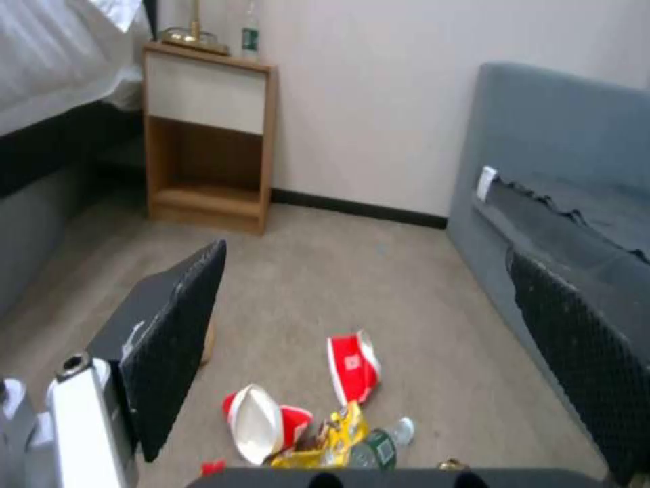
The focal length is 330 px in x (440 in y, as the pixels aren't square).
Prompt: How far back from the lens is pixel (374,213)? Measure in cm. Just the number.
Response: 151

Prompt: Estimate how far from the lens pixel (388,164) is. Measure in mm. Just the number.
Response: 1442

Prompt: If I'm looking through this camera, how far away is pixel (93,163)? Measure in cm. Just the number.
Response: 118

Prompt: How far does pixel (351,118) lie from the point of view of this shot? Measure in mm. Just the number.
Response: 1370

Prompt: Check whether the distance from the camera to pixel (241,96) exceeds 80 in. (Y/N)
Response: N

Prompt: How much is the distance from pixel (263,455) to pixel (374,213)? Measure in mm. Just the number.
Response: 1105

